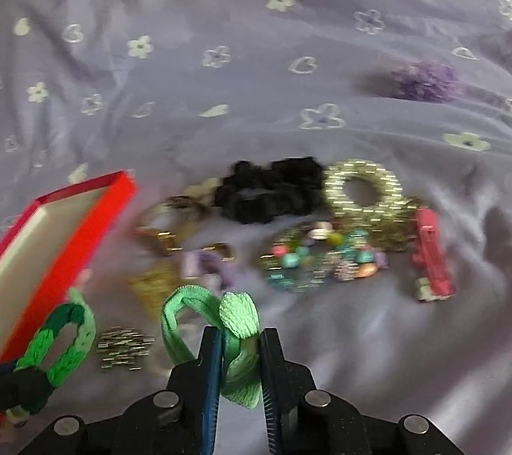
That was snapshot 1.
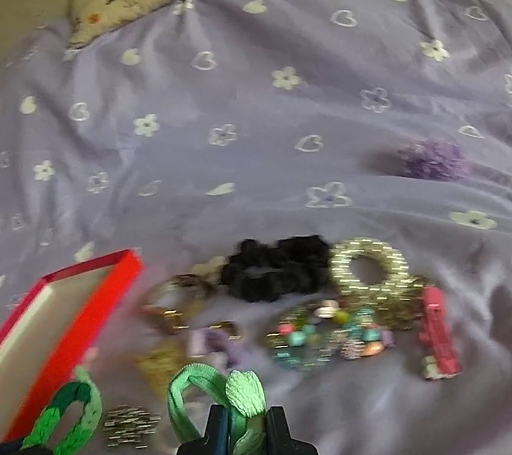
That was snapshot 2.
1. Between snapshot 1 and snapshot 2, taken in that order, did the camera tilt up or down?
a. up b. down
a.
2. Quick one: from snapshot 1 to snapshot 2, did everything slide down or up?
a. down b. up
a.
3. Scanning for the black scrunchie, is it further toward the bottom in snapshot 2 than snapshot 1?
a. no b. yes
b.
